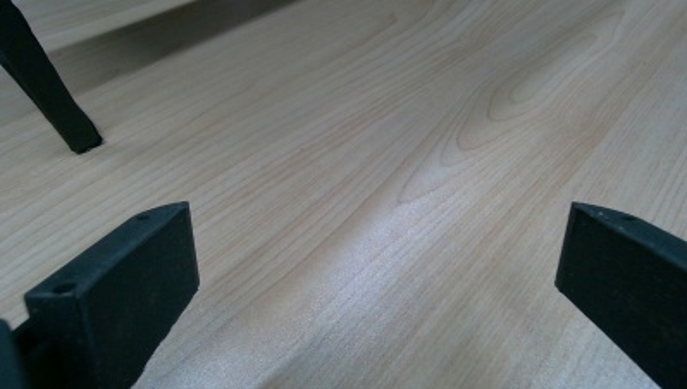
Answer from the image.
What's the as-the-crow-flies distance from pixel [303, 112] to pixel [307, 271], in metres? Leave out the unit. 0.072
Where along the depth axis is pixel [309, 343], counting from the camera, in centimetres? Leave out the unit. 8.6
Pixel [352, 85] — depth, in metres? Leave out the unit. 0.161
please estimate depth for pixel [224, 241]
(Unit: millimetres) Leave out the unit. 107
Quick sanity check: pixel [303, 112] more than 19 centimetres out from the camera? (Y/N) N.
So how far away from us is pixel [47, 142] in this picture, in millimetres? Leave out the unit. 140
